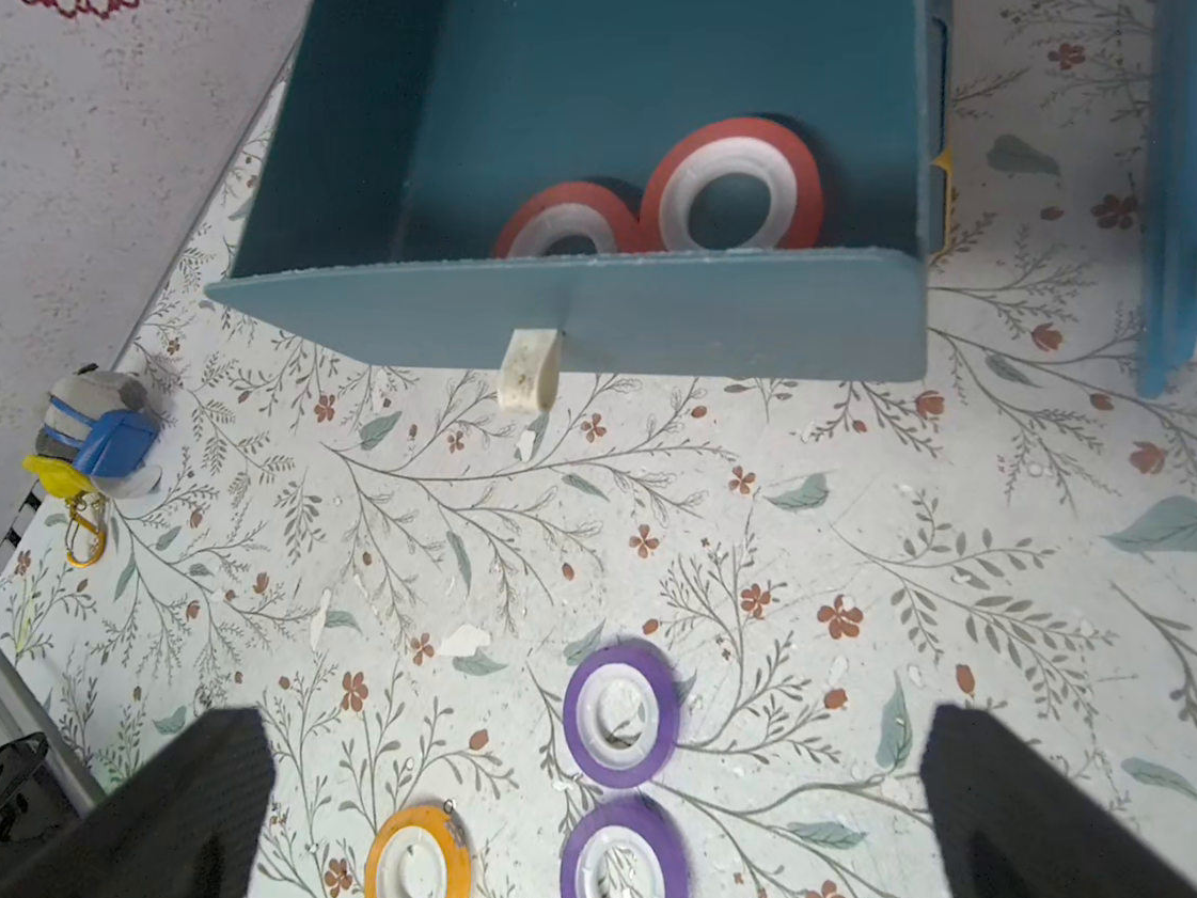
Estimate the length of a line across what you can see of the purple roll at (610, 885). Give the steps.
True size ≈ 5.5 cm
Opposite edges: (561, 888), (687, 882)
Size in the image = √((687 − 561)² + (888 − 882)²) = 126 px
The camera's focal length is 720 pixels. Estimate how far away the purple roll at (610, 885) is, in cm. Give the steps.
Distance = focal length × true size / size in the image = 720 × 5.5 / 126 = 31.4 cm
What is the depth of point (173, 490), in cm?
50.6
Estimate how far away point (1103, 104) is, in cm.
32.8
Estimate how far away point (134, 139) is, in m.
0.640
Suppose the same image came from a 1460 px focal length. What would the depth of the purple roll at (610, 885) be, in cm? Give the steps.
Distance = focal length × true size / size in the image = 1460 × 5.5 / 126 = 63.7 cm
